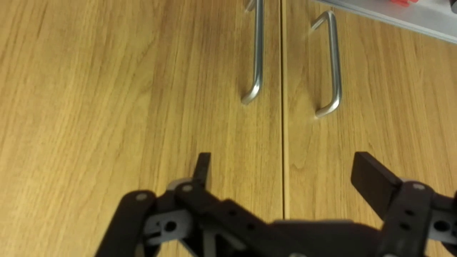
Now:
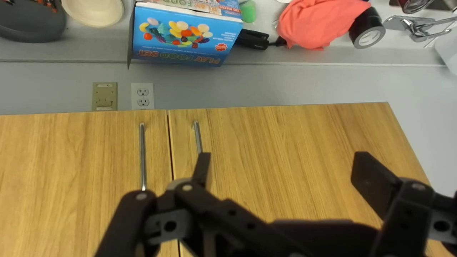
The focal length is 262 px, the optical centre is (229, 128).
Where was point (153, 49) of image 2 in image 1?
out of view
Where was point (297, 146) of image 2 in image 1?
[435, 91]
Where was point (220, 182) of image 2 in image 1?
[342, 110]
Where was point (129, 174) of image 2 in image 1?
[226, 63]
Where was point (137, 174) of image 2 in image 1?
[237, 67]
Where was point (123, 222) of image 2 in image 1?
on the gripper
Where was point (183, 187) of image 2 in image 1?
on the gripper
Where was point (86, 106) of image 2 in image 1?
out of view
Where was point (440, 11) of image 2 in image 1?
out of view
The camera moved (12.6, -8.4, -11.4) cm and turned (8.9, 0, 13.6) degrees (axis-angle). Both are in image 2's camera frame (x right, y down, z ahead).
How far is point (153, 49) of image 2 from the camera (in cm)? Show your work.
Same point in image 1: out of view, so can't triangulate
Depth by eye ≈ 73.9 cm
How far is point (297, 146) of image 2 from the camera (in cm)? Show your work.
Same point in image 1: (435, 91)
Lens distortion: small
Corrected for the turn = (435, 91) rotated by (-8.9, 0, -13.6) degrees = (421, 85)
Shift in x = 421 - 297 = 124 px
Pixels from centre = 421 - 229 = 192 px
Depth = (focal length * move right - pixels from centre * move ahead) / shift = (262 * 12.6 - 192 * (-11.4)) / 124 = (3301.2 - (-2188.8)) / 124 = 5490 / 124 = 44.3 cm
